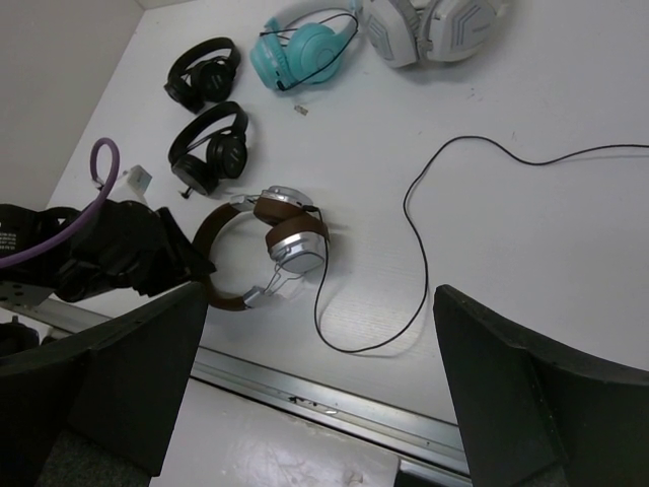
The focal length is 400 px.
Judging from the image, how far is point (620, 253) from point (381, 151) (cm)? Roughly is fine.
Roughly 30 cm

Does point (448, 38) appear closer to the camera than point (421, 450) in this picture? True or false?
False

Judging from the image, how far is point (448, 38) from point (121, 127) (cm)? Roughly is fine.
Roughly 66 cm

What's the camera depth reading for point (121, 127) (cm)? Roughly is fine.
Roughly 81 cm

